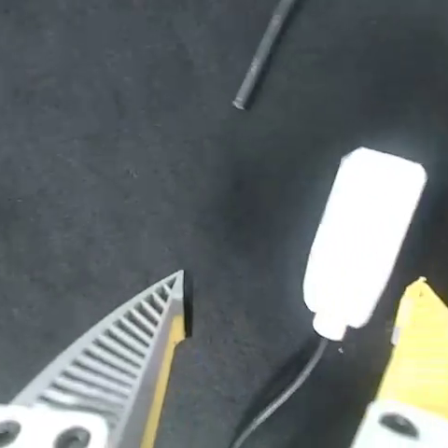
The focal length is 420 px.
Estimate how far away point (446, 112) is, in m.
0.14
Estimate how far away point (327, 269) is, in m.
0.13
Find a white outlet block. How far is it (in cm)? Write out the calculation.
Pixel: (366, 228)
Edge pixels: (325, 337), (389, 154)
Size in pixels = sqrt((389 - 325)^2 + (337 - 154)^2) = 194 px
Real size ≈ 5.8 cm
Depth = focal length * real size / size in pixels = 420 * 5.8 / 194 = 12.6 cm
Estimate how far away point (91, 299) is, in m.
0.16
